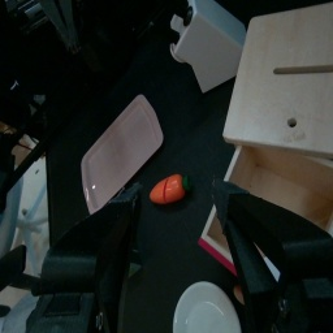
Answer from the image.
Could you tell me how long the toy carrot @ <169, 190> is in the real world? Give it in centimetres. About 7.5 centimetres.
When you look at this photo, can you tell me which of the two, the pink tray @ <120, 152> or the wooden box @ <289, 91>, is positioned farther away from the camera that took it? The pink tray.
What's the z-distance of the toy carrot @ <169, 190> from the camera? Give it in centimetres. About 35.5 centimetres.
Measure the toy carrot @ <169, 190> to the pink tray @ <120, 152>, straight line. Give it in centimetres. About 18.6 centimetres.
